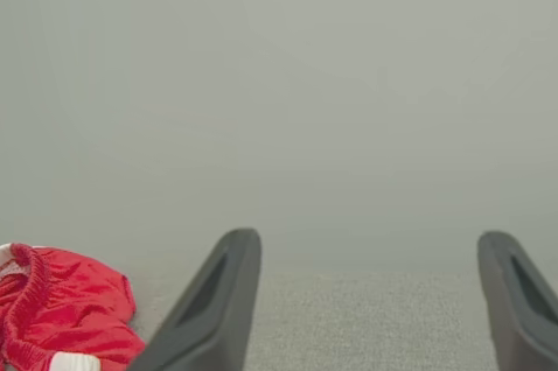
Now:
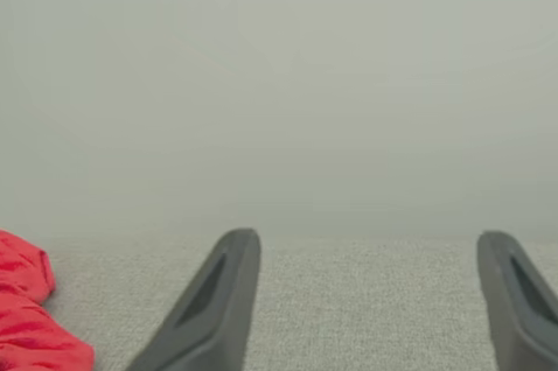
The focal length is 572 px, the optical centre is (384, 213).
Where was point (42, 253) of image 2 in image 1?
[124, 278]
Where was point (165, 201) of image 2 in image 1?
[217, 232]
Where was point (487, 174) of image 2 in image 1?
[528, 211]
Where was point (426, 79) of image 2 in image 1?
[470, 120]
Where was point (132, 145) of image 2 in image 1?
[190, 179]
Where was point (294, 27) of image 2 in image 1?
[346, 71]
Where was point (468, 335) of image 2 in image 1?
hidden
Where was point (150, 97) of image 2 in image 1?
[208, 134]
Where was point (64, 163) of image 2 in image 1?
[125, 195]
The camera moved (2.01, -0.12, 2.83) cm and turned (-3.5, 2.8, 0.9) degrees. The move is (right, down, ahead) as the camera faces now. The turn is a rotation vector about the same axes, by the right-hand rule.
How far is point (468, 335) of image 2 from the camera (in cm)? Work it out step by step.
In image 1: hidden, so can't triangulate
Depth ≈ 33.3 cm
